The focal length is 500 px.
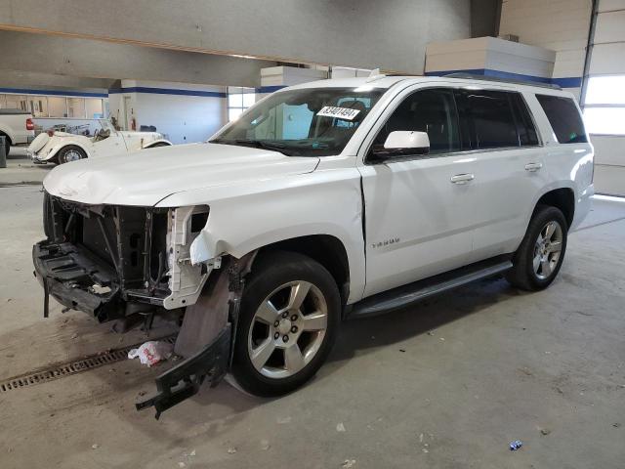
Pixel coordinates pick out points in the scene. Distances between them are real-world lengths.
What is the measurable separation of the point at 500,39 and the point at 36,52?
40.9 ft

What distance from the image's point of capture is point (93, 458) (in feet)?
7.76

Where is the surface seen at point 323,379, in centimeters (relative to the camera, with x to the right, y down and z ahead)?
(7, 89, 309)

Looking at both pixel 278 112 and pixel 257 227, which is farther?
pixel 278 112

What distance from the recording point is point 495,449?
249cm

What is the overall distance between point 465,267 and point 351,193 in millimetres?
1569

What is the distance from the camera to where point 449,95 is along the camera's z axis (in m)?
3.59

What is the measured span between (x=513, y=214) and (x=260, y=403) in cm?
250

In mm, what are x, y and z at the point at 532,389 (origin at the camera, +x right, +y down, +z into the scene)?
(1334, 938, 3055)

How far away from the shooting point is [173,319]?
2824 mm

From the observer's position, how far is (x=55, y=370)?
3158mm

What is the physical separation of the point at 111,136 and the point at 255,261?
39.4ft

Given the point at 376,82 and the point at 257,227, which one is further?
the point at 376,82

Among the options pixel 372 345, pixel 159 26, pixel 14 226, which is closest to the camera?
pixel 372 345

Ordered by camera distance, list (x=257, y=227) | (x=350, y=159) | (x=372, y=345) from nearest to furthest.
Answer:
(x=257, y=227) → (x=350, y=159) → (x=372, y=345)

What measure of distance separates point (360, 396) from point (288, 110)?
83.5 inches

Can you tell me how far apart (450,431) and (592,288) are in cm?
307

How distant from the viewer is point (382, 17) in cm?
1204

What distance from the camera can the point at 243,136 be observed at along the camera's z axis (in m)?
3.74

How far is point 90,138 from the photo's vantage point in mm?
13703

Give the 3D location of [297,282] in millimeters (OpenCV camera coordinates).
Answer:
(-83, 264, 2756)

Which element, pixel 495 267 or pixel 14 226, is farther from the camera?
pixel 14 226

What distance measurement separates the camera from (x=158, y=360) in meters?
3.26
